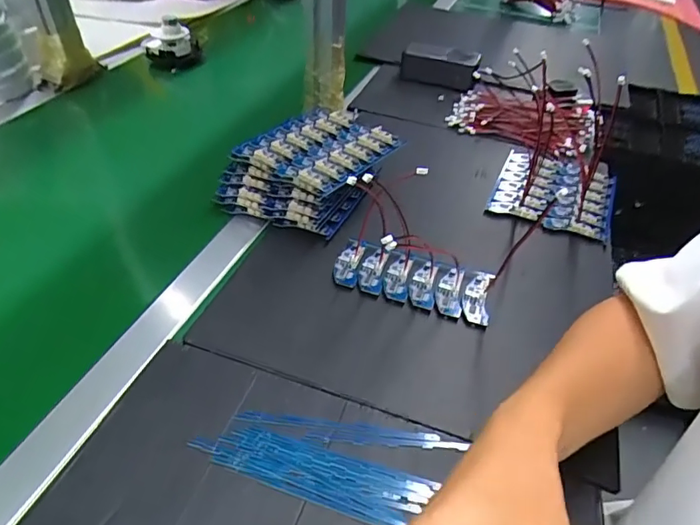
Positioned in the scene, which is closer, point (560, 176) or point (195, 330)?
point (195, 330)

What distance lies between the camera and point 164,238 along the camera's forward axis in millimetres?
1037

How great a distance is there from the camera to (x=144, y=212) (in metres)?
1.00

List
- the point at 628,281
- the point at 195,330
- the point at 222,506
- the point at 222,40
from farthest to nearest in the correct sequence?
1. the point at 222,40
2. the point at 195,330
3. the point at 628,281
4. the point at 222,506

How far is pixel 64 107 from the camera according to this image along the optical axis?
32.24 inches

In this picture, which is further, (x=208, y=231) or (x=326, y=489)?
(x=208, y=231)

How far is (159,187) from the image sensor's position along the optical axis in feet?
3.41

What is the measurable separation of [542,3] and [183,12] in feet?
2.80

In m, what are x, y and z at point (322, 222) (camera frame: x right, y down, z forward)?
(-0.030, -0.043, 0.538)

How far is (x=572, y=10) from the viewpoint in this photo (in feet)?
3.81

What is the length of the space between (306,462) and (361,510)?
52mm

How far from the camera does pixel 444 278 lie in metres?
0.51

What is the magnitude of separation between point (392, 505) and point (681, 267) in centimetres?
25.7

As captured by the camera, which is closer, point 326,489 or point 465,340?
point 326,489

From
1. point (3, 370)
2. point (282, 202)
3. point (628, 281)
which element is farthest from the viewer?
point (3, 370)

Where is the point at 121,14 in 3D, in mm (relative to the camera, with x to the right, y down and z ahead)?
(-515, -557, 1130)

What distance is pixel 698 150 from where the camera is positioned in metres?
1.55

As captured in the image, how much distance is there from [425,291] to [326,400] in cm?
15.1

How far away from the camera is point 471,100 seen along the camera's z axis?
2.476ft

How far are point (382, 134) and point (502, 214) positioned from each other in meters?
0.17

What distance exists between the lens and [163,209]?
3.365ft

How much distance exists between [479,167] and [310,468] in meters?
0.46

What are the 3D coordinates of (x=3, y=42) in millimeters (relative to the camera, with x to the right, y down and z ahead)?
(-486, -308, 704)
